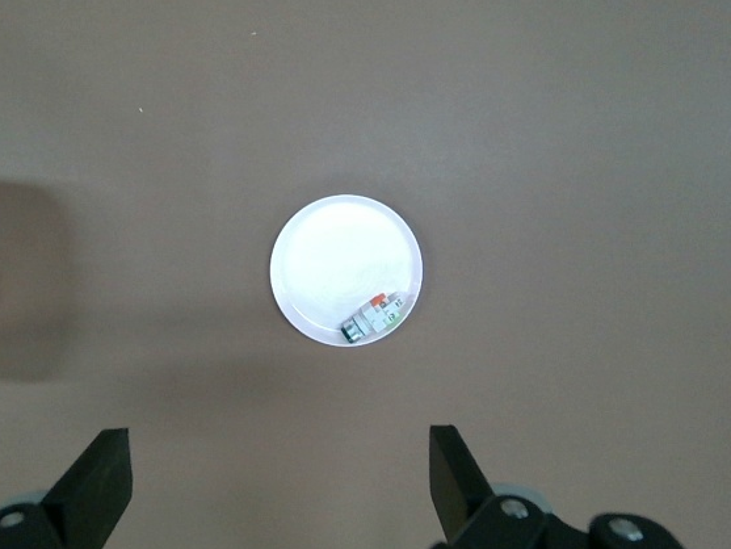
> Exceeds 30 centimeters in width: the plate? (yes/no)
No.
> How far does the plate lie from the point of view of this shot, in cm? A rough figure will do. Leave out the unit.
63
